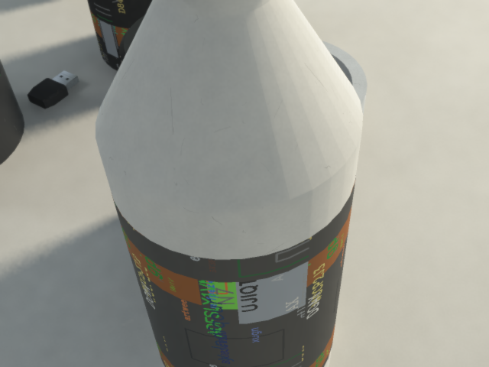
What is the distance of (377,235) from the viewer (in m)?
0.277

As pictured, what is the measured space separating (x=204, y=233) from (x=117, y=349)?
0.422ft

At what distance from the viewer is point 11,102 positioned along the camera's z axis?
1.063ft

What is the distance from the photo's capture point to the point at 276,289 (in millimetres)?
154

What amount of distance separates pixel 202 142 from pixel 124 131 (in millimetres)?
21

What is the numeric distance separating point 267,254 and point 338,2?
12.80 inches

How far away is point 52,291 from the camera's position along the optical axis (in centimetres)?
26.2

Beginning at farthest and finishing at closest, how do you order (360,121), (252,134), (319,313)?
(319,313) → (360,121) → (252,134)

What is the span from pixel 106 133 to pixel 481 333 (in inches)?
7.06

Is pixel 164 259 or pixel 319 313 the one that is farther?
pixel 319 313

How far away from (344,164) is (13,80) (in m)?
0.298

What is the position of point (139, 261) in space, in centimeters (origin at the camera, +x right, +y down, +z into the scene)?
(-2.9, 2.1, 16.2)

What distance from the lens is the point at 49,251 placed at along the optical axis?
0.278 meters

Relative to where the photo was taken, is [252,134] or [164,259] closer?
[252,134]

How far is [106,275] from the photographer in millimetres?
267

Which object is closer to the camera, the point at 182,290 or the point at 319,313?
the point at 182,290

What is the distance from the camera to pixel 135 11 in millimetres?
327

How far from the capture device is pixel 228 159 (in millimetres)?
125

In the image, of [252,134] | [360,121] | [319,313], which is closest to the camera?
[252,134]

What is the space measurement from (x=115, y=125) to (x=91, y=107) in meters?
0.226

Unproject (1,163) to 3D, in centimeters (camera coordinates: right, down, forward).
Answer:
(-13.3, -1.1, 32.0)

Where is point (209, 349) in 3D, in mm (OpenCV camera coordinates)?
(-10, 50, 175)

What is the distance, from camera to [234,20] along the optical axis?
11.8cm
